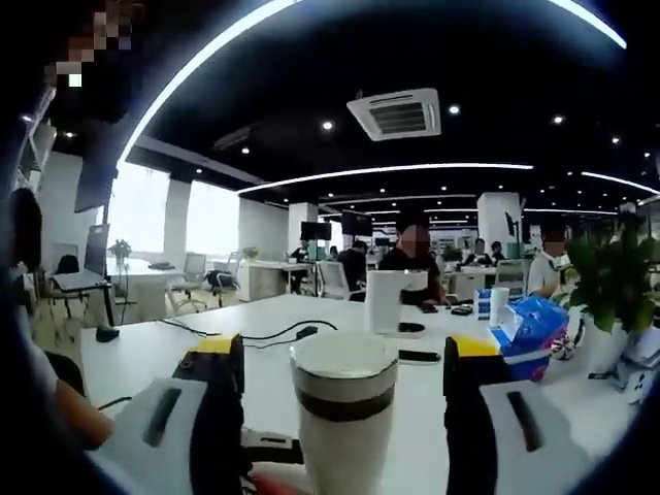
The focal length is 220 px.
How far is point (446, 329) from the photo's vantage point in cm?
66.5

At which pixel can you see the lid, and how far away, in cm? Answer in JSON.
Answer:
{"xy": [342, 357], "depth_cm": 9.9}

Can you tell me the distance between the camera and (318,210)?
6034mm

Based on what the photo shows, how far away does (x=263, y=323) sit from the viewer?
2.418 feet

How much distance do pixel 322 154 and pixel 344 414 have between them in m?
4.378

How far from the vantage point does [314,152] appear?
156.28 inches

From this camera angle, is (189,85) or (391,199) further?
(391,199)

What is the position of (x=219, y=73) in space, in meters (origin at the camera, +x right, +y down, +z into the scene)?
(-1.462, -2.014, 1.713)

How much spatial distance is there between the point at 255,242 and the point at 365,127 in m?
4.334

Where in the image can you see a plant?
[619,285]

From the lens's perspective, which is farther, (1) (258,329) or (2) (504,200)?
(2) (504,200)

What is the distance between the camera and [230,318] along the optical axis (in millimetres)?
748

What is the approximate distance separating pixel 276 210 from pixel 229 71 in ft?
15.591

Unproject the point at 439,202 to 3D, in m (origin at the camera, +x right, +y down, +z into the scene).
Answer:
(2.678, -1.043, 5.402)

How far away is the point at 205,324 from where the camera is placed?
2.067 feet

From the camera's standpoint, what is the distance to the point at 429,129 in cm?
246.8

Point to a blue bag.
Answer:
[532,329]

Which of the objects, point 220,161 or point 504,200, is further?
point 504,200

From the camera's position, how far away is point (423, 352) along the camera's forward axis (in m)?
0.495

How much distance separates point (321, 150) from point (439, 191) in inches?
132.20
